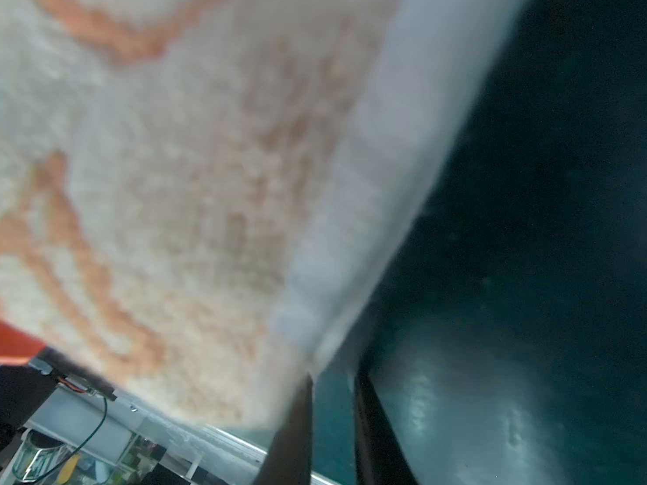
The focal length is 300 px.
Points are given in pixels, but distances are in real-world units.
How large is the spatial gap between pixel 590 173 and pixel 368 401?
0.069 meters

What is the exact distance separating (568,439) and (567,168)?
0.247 feet

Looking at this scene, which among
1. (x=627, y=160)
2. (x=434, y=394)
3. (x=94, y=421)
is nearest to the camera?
(x=627, y=160)

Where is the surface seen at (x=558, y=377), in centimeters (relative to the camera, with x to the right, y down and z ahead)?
(4.9, 2.6, 6.3)

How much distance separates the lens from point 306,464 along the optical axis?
7.8 centimetres

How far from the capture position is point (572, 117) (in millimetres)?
33

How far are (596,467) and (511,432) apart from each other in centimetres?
2.1

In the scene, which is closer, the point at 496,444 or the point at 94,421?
the point at 496,444

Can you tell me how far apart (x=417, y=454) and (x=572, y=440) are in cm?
6.5

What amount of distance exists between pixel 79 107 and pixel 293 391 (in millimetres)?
78

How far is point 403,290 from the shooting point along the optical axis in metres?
0.062

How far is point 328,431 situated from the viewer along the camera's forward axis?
0.487ft

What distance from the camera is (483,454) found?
0.101 metres

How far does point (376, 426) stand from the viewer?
0.073 m

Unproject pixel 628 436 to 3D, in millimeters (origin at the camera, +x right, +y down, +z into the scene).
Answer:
(68, 40, 67)

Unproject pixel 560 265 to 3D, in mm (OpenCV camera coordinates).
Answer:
(37, 3, 46)

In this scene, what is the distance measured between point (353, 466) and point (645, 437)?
148 mm

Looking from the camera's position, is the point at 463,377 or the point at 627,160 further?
the point at 463,377

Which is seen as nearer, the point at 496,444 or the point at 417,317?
the point at 417,317

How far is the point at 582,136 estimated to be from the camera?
0.034 metres

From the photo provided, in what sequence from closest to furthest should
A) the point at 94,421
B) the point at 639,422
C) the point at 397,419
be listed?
the point at 639,422 < the point at 397,419 < the point at 94,421

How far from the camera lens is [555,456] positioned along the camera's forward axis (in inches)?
3.33

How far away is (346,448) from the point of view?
15.7cm
